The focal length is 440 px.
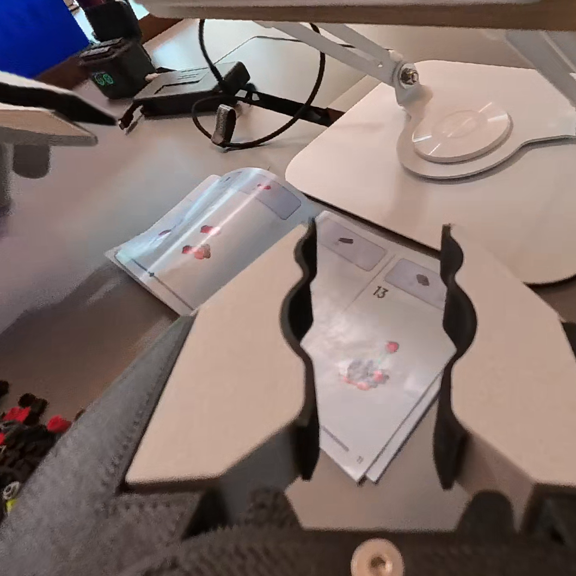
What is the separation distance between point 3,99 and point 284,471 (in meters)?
0.301

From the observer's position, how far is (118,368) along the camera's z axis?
0.916ft

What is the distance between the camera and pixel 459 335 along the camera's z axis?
0.100m

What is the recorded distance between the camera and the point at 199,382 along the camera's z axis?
0.274ft

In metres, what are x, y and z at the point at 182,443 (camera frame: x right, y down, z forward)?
(-0.015, 0.024, 0.074)

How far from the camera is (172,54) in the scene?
2.169ft

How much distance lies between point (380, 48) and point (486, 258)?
24.0cm

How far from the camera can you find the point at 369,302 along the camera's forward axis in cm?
22.1

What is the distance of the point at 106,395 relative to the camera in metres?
0.085

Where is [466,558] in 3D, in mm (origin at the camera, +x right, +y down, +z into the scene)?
(21, 31, 49)

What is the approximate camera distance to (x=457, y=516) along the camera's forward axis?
5.79 inches

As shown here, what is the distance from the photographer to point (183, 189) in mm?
386

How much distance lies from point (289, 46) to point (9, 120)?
1.136 feet

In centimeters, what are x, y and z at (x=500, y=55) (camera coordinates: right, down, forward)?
(16.5, -18.1, 30.6)

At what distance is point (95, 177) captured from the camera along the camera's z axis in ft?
1.565

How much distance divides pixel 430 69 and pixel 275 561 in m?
0.364
